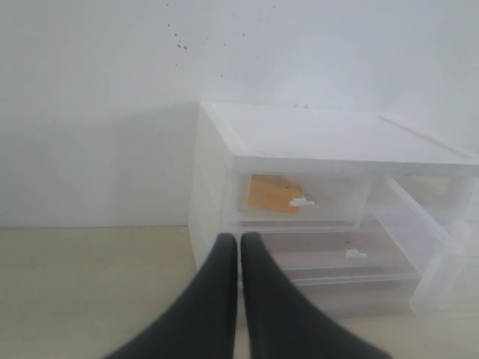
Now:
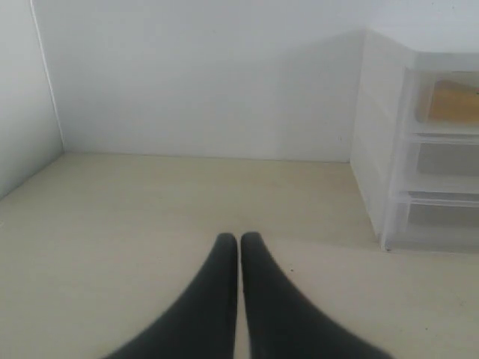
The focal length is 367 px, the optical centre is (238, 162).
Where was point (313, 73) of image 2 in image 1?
[149, 140]
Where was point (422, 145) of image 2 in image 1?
[243, 233]
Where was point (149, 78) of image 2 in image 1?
out of view
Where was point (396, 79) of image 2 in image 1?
[219, 170]
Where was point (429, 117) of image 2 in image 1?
[248, 207]
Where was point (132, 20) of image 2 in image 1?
out of view
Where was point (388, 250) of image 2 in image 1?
hidden
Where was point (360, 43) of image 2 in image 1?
[194, 115]
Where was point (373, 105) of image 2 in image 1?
[204, 181]
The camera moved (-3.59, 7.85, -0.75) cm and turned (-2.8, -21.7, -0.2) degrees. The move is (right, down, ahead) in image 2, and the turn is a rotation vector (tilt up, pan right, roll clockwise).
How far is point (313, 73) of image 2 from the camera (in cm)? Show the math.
In image 1: (149, 140)
Lens distortion: small
With the camera's turn undone = (149, 140) rotated by (2.8, 21.7, 0.2) degrees = (290, 122)
Shift in y = 122 − 73 = 49 px
Pixels from centre = 122 − 162 = -40 px
Depth = (focal length × move down − pixels from centre × move ahead) / shift = (367 × 7.85 − (-40) × (-0.75)) / 49 = (2880.95 − 30) / 49 = 2850.95 / 49 = 58.2 cm
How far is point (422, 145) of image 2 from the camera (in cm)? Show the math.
In image 1: (243, 233)
Lens distortion: small
With the camera's turn undone = (243, 233) rotated by (2.8, 21.7, 0.2) degrees = (389, 220)
Shift in y = 220 − 145 = 75 px
Pixels from centre = 220 − 162 = 58 px
Depth = (focal length × move down − pixels from centre × move ahead) / shift = (367 × 7.85 − 58 × (-0.75)) / 75 = (2880.95 − (-43.5)) / 75 = 2924.45 / 75 = 39.0 cm
